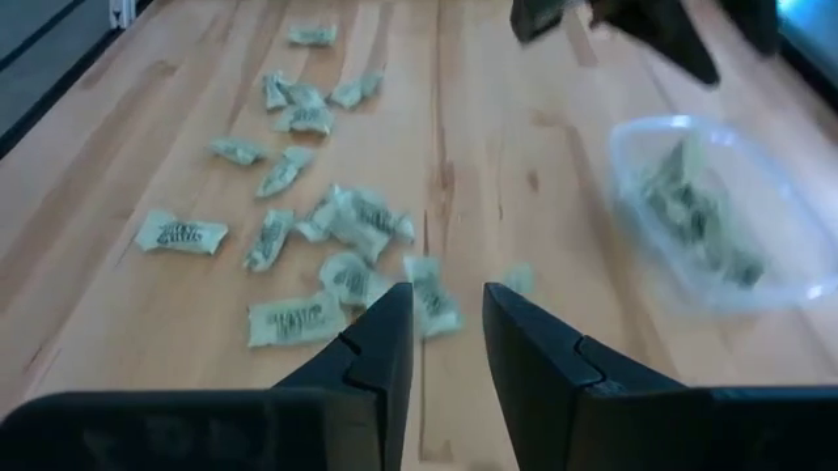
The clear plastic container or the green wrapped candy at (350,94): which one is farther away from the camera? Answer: The green wrapped candy.
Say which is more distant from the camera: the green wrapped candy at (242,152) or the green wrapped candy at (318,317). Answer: The green wrapped candy at (242,152).
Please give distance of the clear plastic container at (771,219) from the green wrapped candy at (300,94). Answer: 39.4 centimetres.
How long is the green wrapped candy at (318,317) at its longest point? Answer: 5.4 centimetres.
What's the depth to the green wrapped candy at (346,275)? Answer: 27.3 centimetres.
